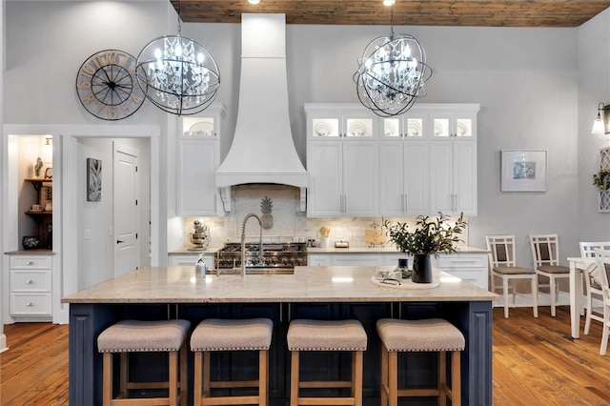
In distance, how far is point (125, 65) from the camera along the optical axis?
4.82m

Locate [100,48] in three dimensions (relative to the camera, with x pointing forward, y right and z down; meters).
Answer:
(4.86, -2.61, -1.98)

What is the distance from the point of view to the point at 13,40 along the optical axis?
4797 mm

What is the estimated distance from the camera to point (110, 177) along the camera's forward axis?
5.64m

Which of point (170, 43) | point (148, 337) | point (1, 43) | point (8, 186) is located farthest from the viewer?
point (8, 186)

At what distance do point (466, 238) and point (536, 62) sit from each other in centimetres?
281

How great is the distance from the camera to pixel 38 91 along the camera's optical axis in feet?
15.8

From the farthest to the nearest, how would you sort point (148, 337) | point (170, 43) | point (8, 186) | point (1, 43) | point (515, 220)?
point (515, 220) > point (8, 186) > point (1, 43) > point (170, 43) > point (148, 337)

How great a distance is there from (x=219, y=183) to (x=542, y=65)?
5.00 m

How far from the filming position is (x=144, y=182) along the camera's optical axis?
6832 mm

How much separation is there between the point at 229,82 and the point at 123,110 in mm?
1479

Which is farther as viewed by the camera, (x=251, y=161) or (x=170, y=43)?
(x=251, y=161)

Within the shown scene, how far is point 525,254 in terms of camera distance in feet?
18.4

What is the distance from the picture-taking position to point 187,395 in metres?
2.64

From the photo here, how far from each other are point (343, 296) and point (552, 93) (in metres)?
5.21

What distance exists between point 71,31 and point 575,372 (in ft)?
21.9

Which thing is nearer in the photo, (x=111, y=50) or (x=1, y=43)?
(x=1, y=43)

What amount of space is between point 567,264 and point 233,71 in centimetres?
569

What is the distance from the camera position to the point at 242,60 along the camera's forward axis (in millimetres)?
5133

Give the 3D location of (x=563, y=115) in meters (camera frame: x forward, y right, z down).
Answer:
(5.60, 3.81, -1.29)

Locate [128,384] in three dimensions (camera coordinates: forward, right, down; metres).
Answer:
(2.64, -1.23, 1.26)

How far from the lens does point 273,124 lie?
5.04 meters

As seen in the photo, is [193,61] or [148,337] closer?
[148,337]
